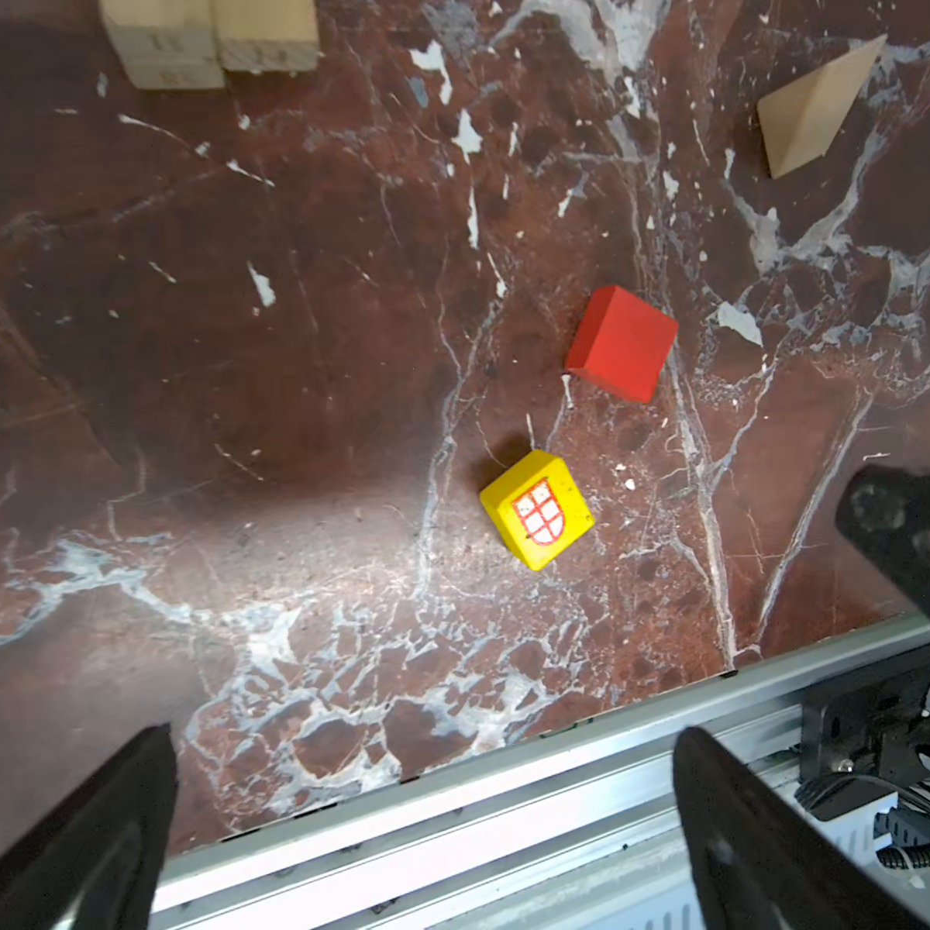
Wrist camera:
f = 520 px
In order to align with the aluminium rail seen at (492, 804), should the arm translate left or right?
Right
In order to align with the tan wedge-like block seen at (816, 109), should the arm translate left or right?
Right
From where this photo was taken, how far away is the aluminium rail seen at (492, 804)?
22.5 centimetres
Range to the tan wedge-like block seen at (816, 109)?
19.2 centimetres
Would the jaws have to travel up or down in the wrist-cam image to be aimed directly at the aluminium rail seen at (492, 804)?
Down
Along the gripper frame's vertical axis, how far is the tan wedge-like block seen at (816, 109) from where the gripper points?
11.1 centimetres up
